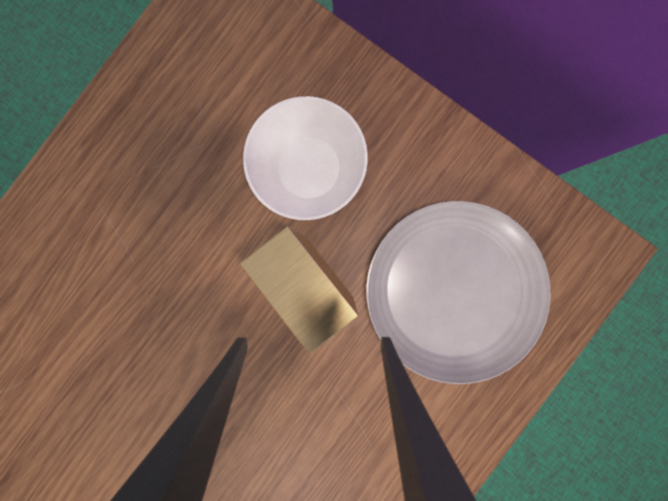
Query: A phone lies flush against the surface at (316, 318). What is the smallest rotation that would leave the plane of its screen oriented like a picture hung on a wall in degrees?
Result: around 90 deg
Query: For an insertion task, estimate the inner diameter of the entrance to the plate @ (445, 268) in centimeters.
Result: around 20 cm
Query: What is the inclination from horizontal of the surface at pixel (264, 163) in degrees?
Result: around 52 deg
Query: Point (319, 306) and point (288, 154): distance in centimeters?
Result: around 21 cm
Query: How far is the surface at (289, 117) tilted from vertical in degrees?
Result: around 35 deg
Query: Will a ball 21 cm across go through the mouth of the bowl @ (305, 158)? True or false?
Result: false
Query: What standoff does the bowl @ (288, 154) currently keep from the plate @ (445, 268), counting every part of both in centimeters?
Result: around 6 cm
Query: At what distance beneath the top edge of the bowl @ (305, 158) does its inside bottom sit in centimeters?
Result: around 4 cm
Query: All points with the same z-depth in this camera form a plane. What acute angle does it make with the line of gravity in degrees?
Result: around 88 deg
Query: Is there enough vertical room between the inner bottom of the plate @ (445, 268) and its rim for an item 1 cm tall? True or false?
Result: true
